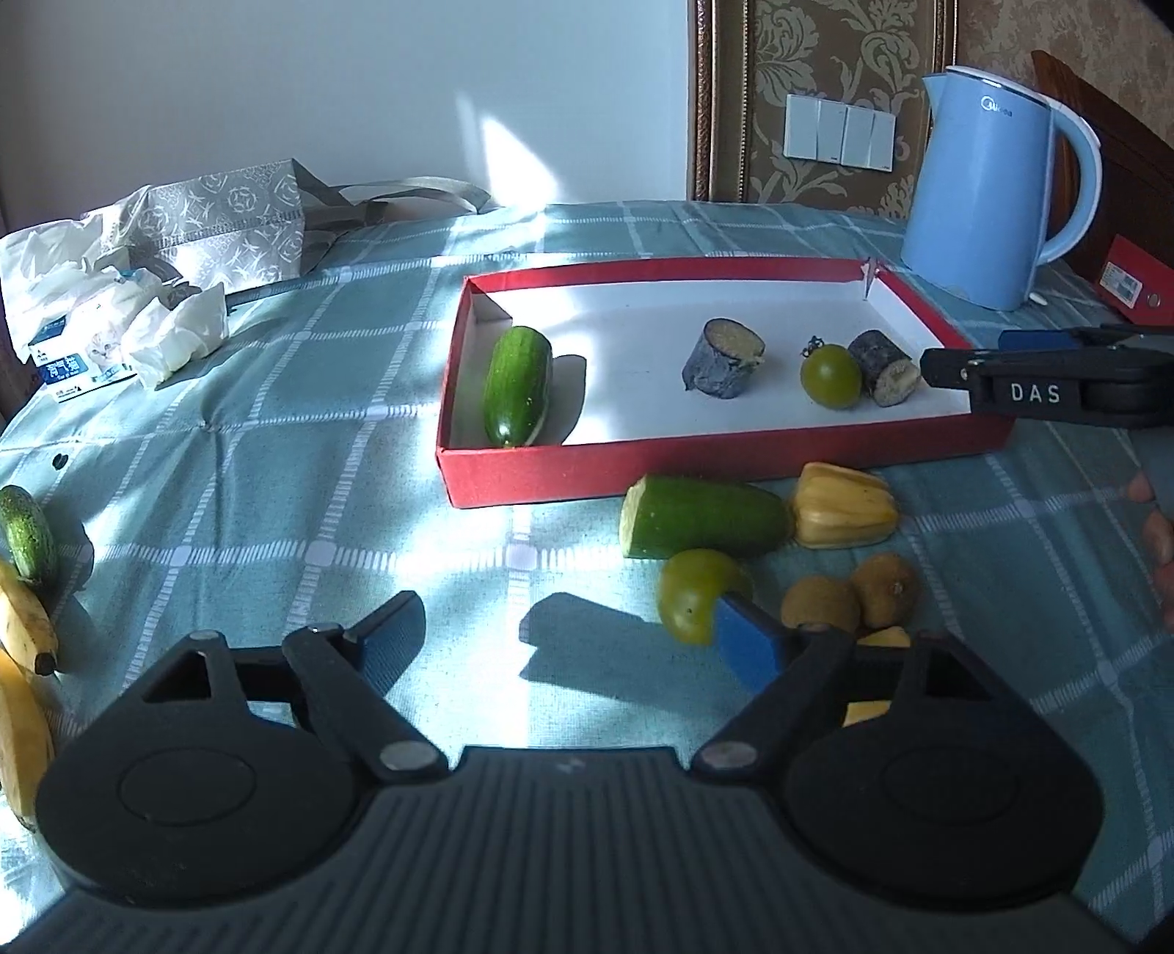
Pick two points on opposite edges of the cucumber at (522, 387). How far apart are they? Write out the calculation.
Physical span ≈ 3.2 cm
Edge pixels: (485, 383), (549, 391)
Span in pixels = √((549 - 485)² + (391 - 383)²) = 64 px
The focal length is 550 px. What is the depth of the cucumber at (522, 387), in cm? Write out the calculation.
Depth = focal length × physical span / span in pixels = 550 × 3.2 / 64 = 27.5 cm
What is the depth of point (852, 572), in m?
0.191
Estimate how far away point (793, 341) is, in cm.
33.3
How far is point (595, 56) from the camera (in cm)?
56.8
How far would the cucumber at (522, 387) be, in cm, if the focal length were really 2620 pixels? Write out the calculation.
Depth = focal length × physical span / span in pixels = 2620 × 3.2 / 64 = 131.0 cm
